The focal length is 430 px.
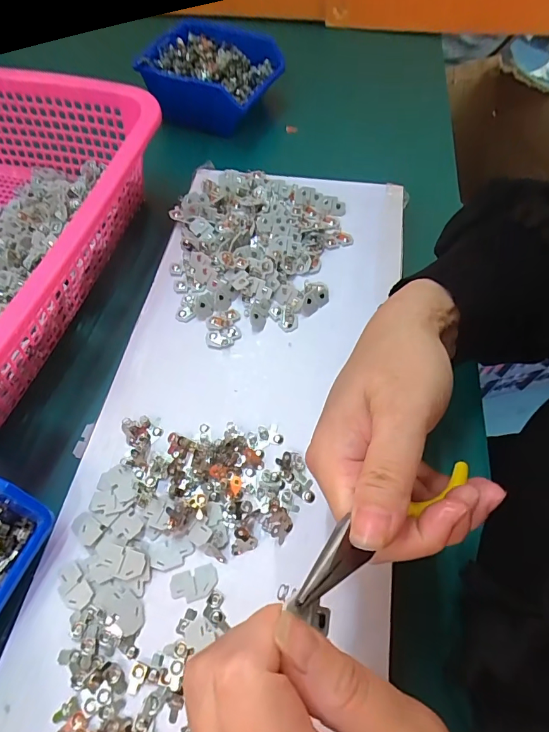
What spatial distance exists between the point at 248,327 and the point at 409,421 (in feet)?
0.617

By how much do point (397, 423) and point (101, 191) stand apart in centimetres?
29.3

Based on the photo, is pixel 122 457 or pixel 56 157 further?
pixel 56 157

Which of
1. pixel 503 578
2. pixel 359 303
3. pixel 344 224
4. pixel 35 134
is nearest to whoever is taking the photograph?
pixel 503 578

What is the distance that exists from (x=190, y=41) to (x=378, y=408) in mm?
530

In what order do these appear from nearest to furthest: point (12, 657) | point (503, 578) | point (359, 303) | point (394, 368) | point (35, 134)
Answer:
point (394, 368), point (503, 578), point (12, 657), point (359, 303), point (35, 134)

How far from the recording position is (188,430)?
29.4 centimetres

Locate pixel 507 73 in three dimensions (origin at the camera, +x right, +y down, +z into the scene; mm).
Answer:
(479, -601, 875)

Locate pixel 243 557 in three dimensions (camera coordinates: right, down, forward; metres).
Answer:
(-0.019, 0.113, 0.252)

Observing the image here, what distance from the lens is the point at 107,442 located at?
0.950 ft

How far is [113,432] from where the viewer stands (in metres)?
0.292

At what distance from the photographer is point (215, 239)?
37.1cm

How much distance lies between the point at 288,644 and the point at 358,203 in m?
0.371

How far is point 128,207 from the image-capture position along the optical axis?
39.1 cm

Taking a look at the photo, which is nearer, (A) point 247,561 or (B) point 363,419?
(B) point 363,419

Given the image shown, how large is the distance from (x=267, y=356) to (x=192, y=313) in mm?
70

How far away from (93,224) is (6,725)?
318 millimetres

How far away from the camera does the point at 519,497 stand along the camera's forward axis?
0.231m

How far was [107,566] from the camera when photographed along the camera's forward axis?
0.247m

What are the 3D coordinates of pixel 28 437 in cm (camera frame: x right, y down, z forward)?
(-19.3, 5.6, 33.4)

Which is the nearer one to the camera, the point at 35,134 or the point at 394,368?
the point at 394,368

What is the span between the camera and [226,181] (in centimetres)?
40.8

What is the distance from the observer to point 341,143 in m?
0.757
